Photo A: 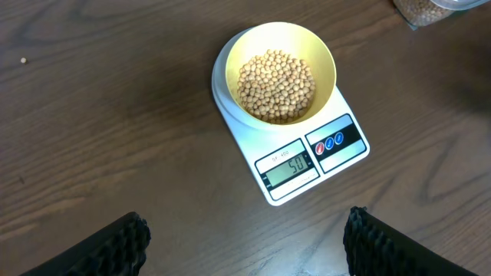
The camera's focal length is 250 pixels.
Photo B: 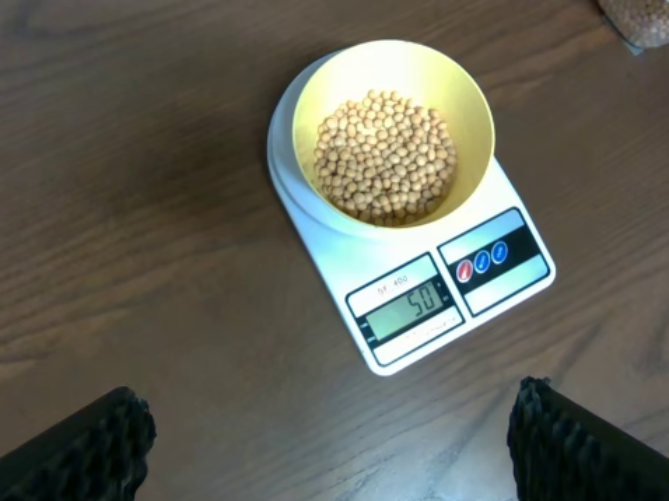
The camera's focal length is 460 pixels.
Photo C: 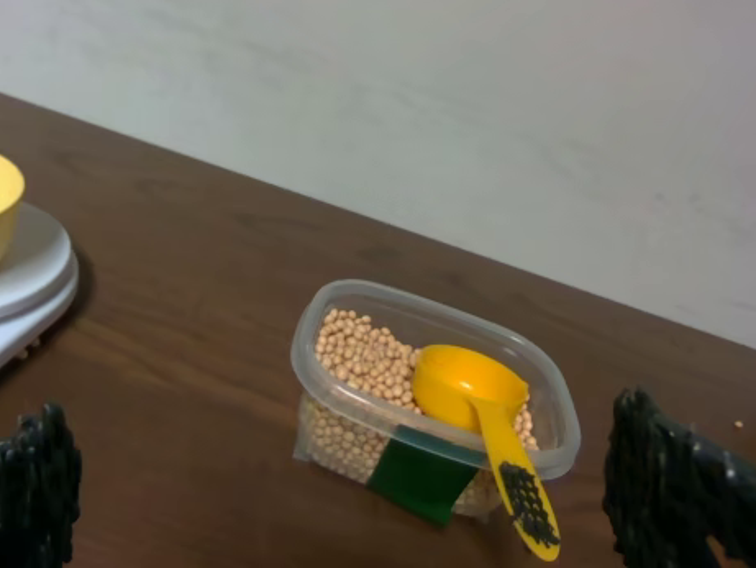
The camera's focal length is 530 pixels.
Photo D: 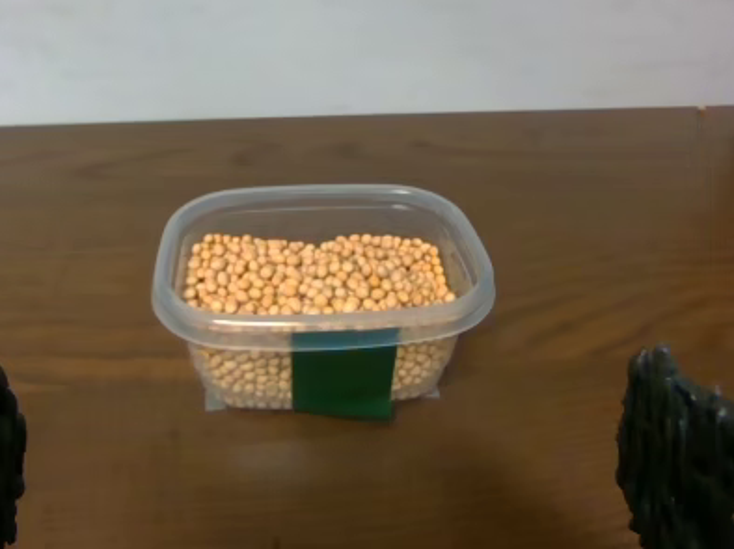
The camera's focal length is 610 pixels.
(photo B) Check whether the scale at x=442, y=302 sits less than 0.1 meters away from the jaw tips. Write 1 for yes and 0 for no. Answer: 0
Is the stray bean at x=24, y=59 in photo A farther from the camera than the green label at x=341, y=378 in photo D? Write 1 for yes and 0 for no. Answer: 1
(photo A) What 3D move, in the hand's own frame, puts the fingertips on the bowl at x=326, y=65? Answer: 0.089 meters to the right, 0.023 meters up, 0.217 meters forward
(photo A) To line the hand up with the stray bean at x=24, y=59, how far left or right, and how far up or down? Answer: 0.311 meters to the left, 0.020 meters up
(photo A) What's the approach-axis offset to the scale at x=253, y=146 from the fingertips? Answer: 0.204 meters
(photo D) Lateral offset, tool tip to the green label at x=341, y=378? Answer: 0.015 meters to the right
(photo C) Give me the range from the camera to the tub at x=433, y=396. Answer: 0.287 meters
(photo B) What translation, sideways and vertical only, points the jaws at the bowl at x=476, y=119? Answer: 0.089 meters to the right, 0.023 meters up
